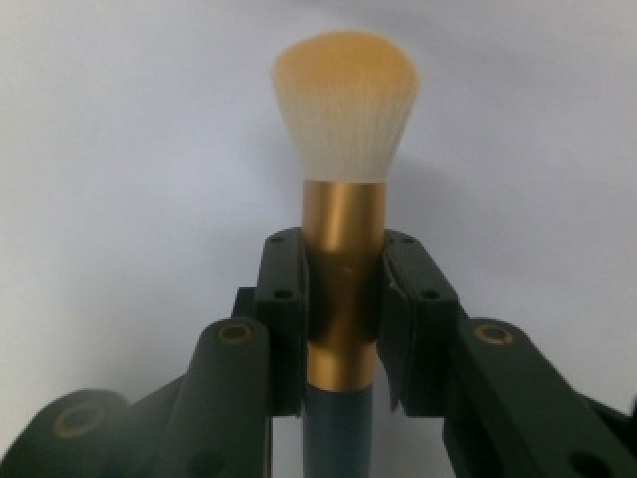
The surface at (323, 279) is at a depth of eighty-three millimetres.
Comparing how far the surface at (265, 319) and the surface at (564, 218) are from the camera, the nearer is the surface at (265, 319).
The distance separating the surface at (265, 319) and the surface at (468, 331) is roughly thirty-three millimetres.
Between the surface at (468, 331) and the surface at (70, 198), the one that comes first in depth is the surface at (468, 331).
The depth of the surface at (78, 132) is one hundred fifty-eight millimetres.
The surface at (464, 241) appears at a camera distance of one hundred thirty-eight millimetres.
